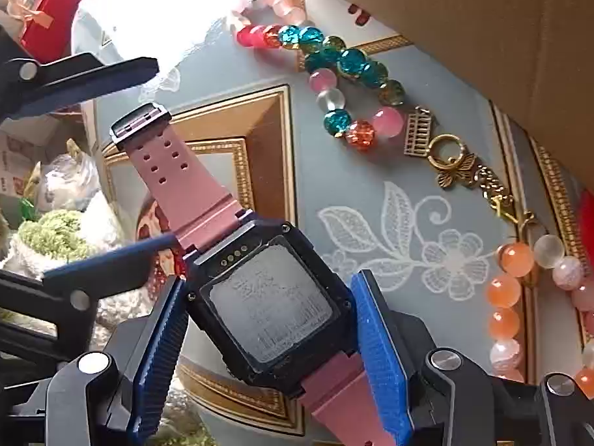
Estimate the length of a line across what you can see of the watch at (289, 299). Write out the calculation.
Actual size ≈ 3.9 cm
Edge pixels: (219, 349), (331, 271)
Apparent size = √((331 − 219)² + (349 − 271)²) = 136 px
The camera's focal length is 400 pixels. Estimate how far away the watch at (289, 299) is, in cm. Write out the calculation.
Depth = focal length × actual size / apparent size = 400 × 3.9 / 136 = 11.5 cm
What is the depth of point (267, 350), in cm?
10.5
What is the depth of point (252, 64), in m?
0.139
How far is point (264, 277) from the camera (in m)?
0.112
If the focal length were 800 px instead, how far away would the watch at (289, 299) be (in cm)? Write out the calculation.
Depth = focal length × actual size / apparent size = 800 × 3.9 / 136 = 22.9 cm
